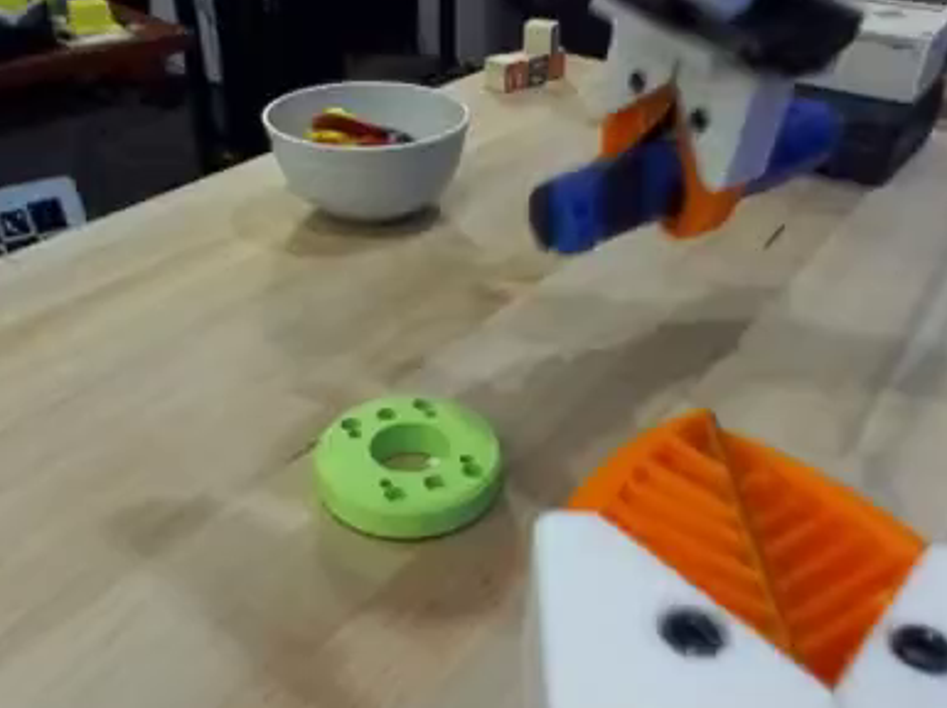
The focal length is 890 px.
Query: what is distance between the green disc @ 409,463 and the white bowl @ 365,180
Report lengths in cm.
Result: Roughly 25.9 cm in a straight line.
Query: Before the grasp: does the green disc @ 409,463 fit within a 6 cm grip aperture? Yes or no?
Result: no
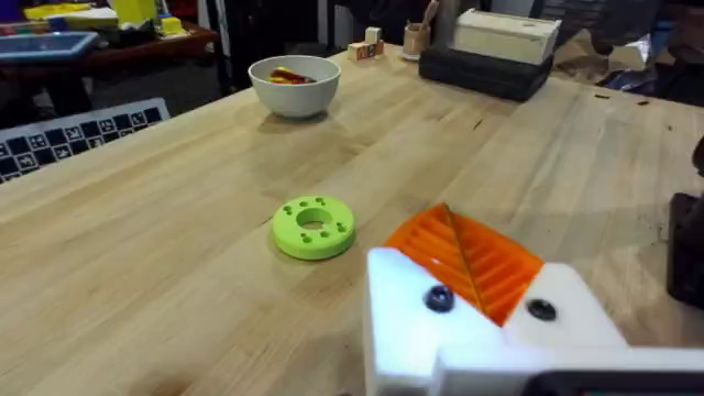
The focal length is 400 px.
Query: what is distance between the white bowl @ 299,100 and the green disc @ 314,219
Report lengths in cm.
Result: Roughly 25.1 cm in a straight line.
